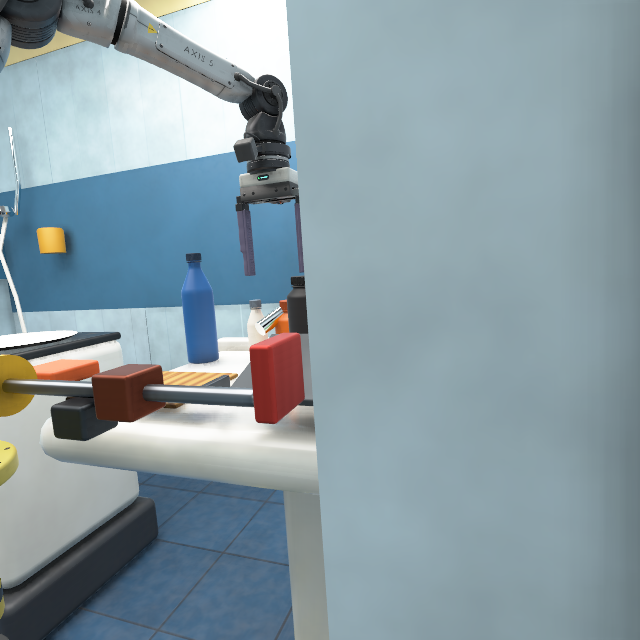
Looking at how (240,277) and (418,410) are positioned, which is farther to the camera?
(240,277)

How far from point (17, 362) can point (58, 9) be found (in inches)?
15.85

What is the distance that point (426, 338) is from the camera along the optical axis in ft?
0.743

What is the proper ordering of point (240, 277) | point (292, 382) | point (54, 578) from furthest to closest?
point (240, 277)
point (54, 578)
point (292, 382)

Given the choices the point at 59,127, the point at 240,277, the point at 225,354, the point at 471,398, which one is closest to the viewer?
the point at 471,398

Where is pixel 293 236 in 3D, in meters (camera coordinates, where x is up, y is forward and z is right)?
(0.373, 1.890, -0.118)

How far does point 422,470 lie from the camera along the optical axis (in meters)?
0.237

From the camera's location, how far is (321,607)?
0.689 meters

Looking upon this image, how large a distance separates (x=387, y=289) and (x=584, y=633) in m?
0.206

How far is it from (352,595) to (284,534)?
5.252 ft

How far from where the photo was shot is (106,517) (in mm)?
1514

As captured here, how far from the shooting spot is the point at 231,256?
6.590 feet

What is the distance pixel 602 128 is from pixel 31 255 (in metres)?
2.895

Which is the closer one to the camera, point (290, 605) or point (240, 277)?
point (290, 605)

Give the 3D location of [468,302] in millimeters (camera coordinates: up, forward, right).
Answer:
(9, 217, 76)

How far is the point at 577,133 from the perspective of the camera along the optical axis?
19.1cm

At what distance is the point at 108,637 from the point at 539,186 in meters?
1.639

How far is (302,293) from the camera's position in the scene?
0.673m

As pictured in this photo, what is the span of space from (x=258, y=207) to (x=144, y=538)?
1.444 m

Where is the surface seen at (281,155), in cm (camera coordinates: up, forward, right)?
(23.5, 60.6, -5.5)

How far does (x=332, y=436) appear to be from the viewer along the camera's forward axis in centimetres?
25.3

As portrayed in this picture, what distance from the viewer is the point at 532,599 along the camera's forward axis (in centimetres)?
22.7

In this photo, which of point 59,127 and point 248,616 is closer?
point 248,616
